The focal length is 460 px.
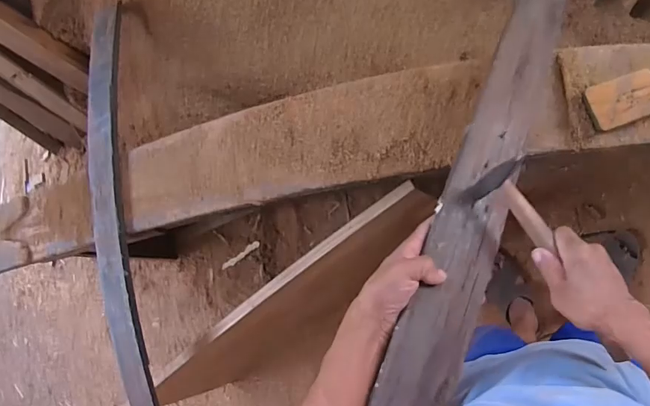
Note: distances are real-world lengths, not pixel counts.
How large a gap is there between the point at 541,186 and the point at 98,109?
3.919ft

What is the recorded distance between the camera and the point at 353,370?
46.1 centimetres

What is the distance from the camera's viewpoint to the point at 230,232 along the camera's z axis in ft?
5.158

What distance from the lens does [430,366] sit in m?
0.465

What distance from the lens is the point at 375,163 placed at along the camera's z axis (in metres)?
0.746

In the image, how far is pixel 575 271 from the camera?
425 mm

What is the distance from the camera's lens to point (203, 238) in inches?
63.08

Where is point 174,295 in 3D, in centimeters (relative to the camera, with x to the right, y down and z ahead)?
(-60.2, 33.6, 172.3)

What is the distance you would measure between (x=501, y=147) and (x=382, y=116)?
0.230 metres

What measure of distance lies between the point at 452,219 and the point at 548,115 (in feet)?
0.960

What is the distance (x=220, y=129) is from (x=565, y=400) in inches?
29.23

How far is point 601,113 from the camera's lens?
1.952 ft

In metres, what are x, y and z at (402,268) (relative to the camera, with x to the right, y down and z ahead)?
(0.083, 0.070, 0.485)

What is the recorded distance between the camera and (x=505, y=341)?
0.780 metres

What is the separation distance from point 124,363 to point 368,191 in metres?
0.855

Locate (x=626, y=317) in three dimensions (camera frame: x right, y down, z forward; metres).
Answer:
(0.297, 0.110, 0.376)

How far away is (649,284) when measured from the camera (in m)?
1.064
